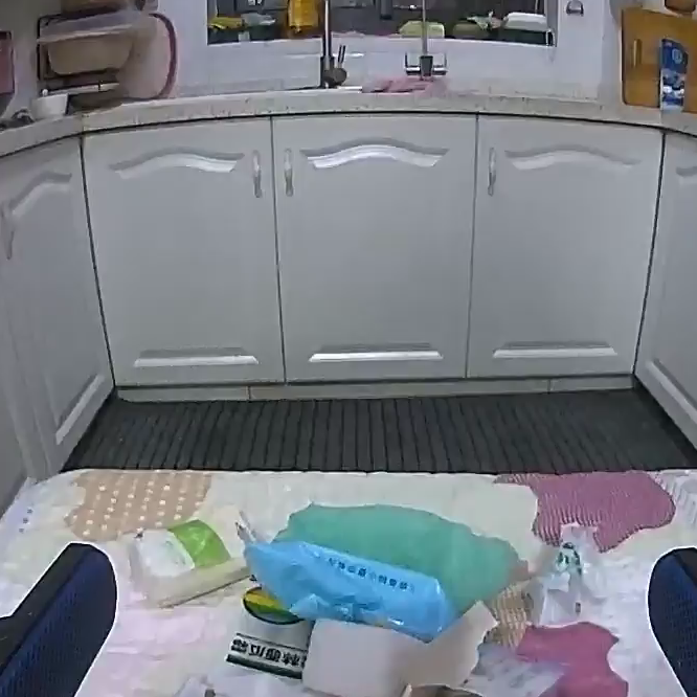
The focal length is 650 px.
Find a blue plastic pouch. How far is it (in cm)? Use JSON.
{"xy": [313, 581], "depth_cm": 21.9}
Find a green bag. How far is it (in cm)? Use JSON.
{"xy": [475, 566], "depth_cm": 27.9}
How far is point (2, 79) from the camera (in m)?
0.996
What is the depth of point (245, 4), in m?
1.720
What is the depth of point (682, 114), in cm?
124.1
